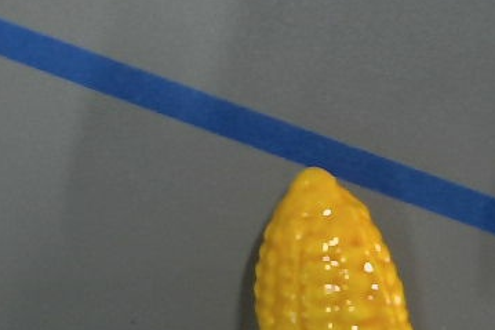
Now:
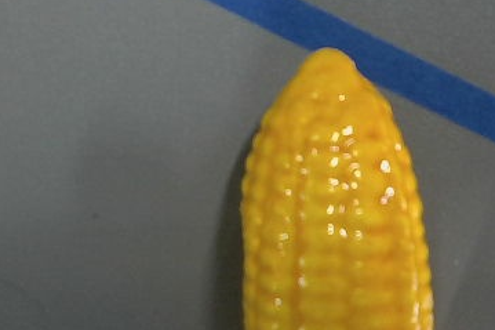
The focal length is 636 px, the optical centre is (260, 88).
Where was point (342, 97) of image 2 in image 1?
[327, 212]
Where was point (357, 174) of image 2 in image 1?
[346, 277]
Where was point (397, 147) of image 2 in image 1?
[377, 247]
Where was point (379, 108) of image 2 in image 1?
[358, 217]
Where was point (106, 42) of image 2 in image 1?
[126, 174]
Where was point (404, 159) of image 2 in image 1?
[384, 257]
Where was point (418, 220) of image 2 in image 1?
[401, 306]
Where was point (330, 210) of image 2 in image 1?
[327, 310]
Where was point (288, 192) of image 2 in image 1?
[293, 297]
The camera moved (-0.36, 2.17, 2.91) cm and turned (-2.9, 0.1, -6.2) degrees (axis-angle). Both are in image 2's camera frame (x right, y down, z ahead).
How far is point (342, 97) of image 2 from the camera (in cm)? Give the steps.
Match in image 1: (327, 212)
Lens distortion: small
Without the rotation = (327, 212) rotated by (2.9, -0.1, 6.2) degrees = (313, 185)
Shift in y = 185 - 97 = 88 px
Pixels from centre = 185 - 88 = 97 px
Depth = (focal length × move down - pixels from centre × move ahead) / shift = (636 × 2.17 - 97 × 2.91) / 88 = (1380.12 - 282.27) / 88 = 1097.85 / 88 = 12.5 cm
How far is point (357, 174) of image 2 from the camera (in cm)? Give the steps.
Match in image 1: (346, 277)
Lens distortion: small
Without the rotation = (346, 277) rotated by (2.9, -0.1, 6.2) degrees = (325, 250)
Shift in y = 250 - 174 = 76 px
Pixels from centre = 250 - 88 = 162 px
Depth = (focal length × move down - pixels from centre × move ahead) / shift = (636 × 2.17 - 162 × 2.91) / 76 = (1380.12 - 471.42) / 76 = 908.7 / 76 = 12.0 cm
